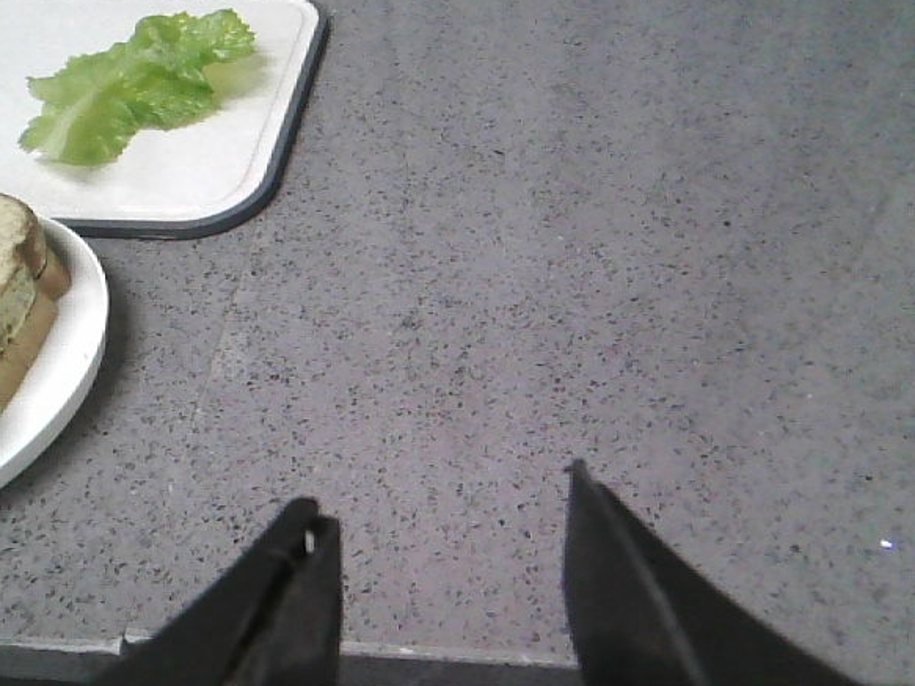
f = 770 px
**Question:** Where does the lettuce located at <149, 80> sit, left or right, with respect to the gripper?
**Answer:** Left

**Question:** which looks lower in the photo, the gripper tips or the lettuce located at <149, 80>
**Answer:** The gripper tips

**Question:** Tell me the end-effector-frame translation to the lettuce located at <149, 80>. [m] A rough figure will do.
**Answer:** 0.17 m left / 0.05 m up / 0.37 m forward

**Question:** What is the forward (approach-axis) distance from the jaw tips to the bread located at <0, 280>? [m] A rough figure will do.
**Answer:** 0.20 m

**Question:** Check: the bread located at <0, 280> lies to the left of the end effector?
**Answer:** Yes

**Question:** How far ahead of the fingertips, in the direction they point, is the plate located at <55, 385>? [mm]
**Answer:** 194 mm

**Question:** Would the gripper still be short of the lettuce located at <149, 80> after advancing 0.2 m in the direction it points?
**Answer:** Yes

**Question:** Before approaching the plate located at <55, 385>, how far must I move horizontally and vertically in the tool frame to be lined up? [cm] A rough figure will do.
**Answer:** 16 cm left / 6 cm down

